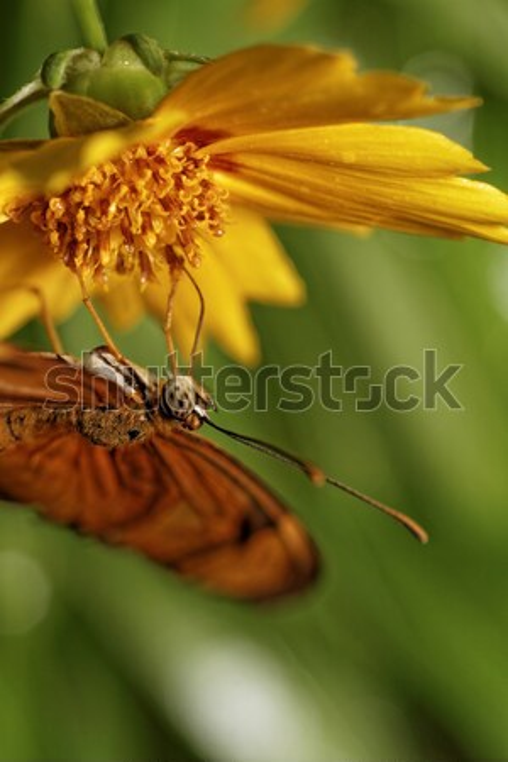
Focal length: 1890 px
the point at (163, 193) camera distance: 13.1cm.
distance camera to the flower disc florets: 13.0cm.
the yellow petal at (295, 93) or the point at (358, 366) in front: The yellow petal at (295, 93).
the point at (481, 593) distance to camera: 18.0cm.
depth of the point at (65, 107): 11.6cm.
